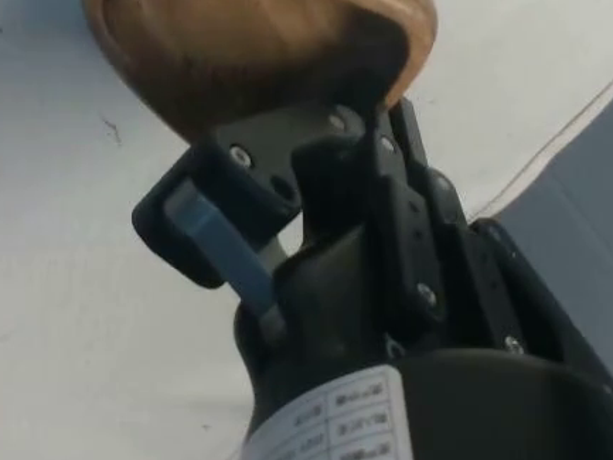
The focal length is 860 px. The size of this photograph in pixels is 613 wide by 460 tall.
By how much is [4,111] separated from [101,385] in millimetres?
238

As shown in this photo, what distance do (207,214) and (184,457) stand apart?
0.520 m

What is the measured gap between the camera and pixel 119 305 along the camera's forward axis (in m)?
0.405

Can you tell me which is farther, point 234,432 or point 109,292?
point 234,432

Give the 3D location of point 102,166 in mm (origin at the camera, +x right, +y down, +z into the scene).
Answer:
(-75, -23, 312)

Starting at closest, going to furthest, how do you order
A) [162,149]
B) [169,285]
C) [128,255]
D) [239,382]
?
1. [162,149]
2. [128,255]
3. [169,285]
4. [239,382]

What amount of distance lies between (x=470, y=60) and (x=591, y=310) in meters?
0.878

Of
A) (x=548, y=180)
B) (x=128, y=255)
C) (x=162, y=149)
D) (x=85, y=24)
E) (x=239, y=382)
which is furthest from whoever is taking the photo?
(x=548, y=180)

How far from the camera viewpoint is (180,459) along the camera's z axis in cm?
64.2

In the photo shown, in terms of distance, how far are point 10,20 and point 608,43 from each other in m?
0.283

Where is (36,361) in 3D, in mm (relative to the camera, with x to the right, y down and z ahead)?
(-131, 64, 412)

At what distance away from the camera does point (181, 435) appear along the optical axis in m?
0.597

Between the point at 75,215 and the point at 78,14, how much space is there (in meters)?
0.101

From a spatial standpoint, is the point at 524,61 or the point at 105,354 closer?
the point at 524,61

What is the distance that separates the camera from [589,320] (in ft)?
3.856

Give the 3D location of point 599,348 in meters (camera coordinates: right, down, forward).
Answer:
(0.386, 0.157, 1.169)

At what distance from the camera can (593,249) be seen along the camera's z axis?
116.3 centimetres

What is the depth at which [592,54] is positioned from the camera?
1.361ft

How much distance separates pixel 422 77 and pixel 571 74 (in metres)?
0.098

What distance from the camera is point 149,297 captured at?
0.412 metres

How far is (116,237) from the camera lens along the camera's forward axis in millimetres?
355

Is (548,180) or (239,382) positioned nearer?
(239,382)

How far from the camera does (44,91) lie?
26.8 centimetres
